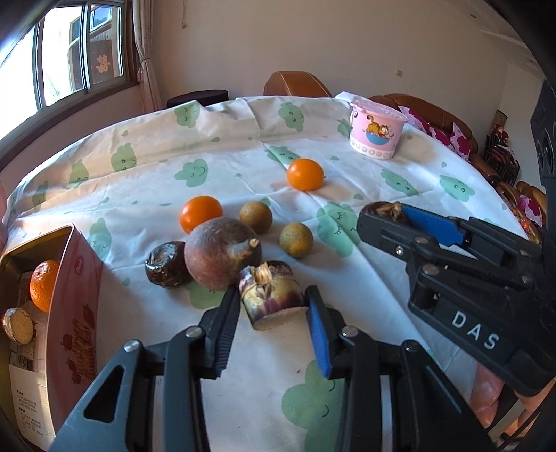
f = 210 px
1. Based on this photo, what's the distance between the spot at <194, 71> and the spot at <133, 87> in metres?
0.68
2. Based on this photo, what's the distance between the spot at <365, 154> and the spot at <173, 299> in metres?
0.34
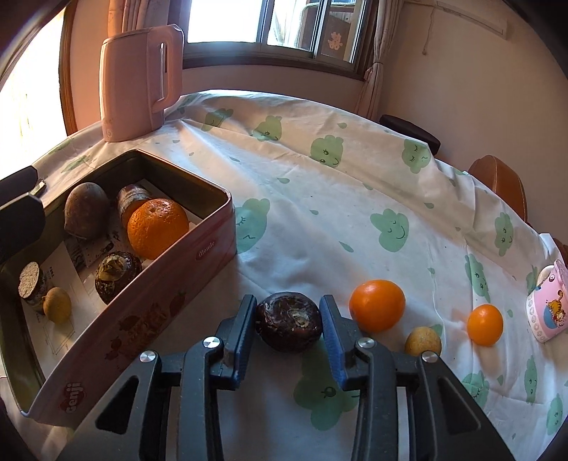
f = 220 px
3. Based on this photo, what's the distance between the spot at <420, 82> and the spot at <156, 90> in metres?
2.37
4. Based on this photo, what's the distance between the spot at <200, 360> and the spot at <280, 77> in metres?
1.54
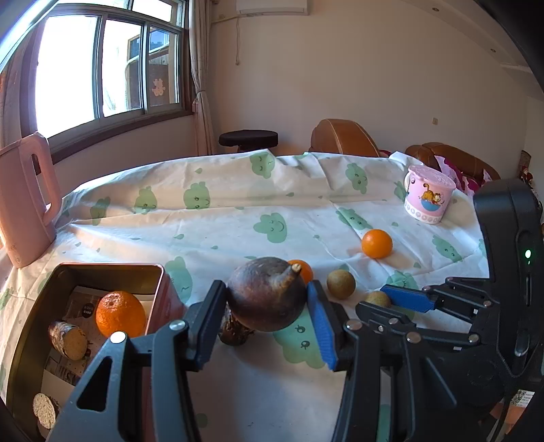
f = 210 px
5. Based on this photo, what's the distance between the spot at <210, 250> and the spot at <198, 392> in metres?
0.16
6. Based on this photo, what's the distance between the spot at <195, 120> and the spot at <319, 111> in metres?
1.37
